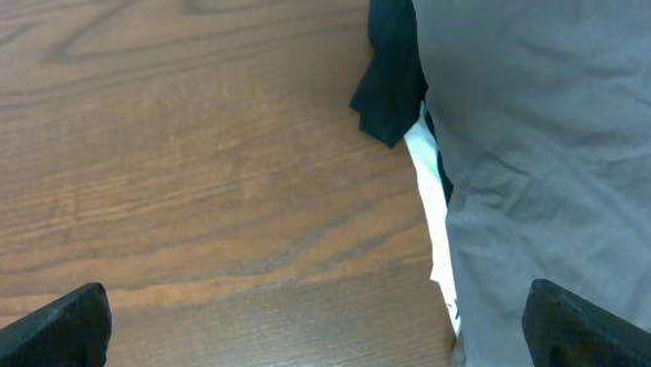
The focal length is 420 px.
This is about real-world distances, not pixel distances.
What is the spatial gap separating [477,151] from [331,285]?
134 millimetres

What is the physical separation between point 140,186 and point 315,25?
0.197 m

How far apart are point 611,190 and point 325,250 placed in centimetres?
18.4

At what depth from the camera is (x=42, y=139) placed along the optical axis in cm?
35.9

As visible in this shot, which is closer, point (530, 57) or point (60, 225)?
point (530, 57)

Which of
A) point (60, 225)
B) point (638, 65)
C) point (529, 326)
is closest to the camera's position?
point (529, 326)

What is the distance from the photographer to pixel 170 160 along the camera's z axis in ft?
1.113

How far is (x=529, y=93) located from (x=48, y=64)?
405 millimetres

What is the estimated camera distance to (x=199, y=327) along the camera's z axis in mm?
307

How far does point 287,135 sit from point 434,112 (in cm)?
11.7

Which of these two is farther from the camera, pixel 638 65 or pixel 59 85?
pixel 59 85

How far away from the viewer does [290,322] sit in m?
0.299

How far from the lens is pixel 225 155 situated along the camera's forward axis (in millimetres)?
334

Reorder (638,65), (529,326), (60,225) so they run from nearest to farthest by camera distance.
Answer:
(529,326), (638,65), (60,225)

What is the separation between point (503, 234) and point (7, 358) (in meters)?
0.250

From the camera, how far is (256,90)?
1.129 ft

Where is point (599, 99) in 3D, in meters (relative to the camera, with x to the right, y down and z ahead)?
(0.169, -0.052, 0.261)

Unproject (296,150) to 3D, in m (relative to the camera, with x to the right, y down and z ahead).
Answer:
(-0.022, -0.026, 0.327)

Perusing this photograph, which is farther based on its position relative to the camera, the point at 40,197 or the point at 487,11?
the point at 40,197

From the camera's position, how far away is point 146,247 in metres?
0.325

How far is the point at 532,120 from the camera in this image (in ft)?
0.866

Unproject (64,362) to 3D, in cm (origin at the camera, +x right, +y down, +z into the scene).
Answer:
(-5.0, 3.4, 8.1)

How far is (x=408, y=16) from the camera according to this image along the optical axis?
302 millimetres
